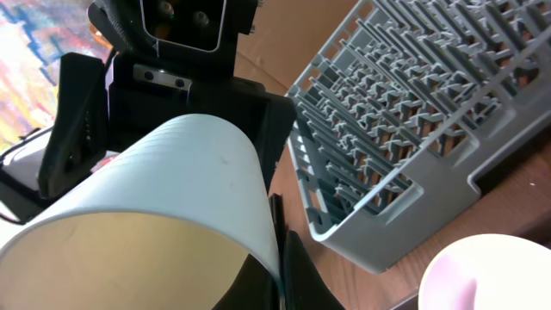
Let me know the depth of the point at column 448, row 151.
27.7 cm.
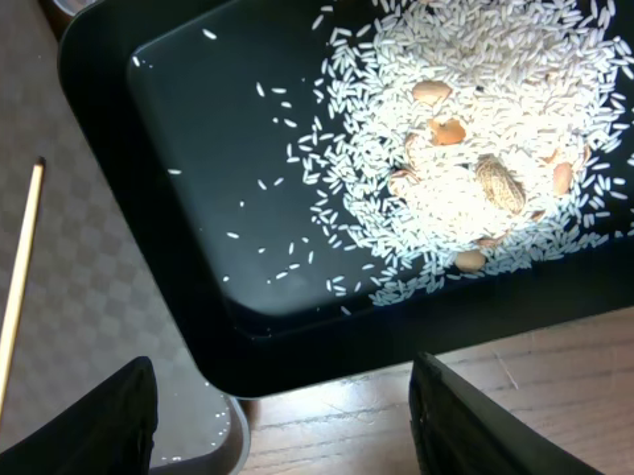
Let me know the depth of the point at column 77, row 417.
6.4 cm.
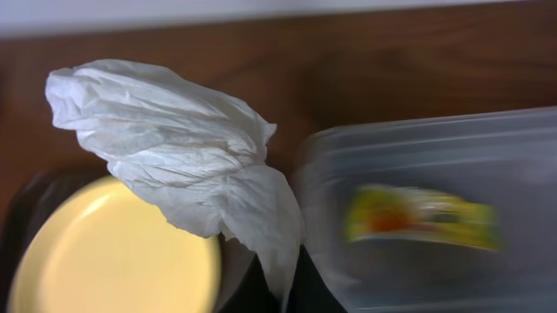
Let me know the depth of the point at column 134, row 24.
37.9 cm.
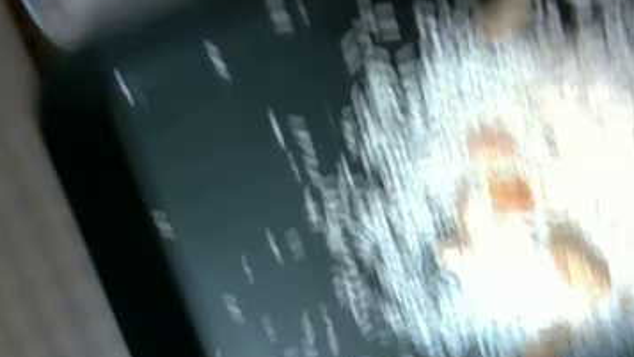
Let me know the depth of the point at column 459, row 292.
22.2 cm.
